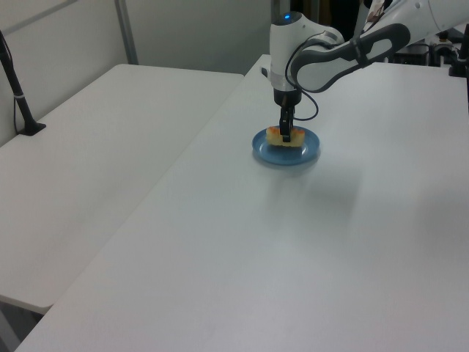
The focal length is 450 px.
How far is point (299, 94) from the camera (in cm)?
117.4
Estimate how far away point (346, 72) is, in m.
0.970
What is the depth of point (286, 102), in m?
1.172
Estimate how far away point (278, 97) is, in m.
1.172
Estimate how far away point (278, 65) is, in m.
1.101
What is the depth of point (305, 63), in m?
0.978
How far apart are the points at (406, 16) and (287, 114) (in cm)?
39.9
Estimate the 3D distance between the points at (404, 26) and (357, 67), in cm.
12.0
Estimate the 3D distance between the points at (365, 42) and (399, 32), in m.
0.068
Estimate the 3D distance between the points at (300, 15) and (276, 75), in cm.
15.5
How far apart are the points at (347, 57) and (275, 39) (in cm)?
19.2
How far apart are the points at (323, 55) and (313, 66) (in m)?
0.031
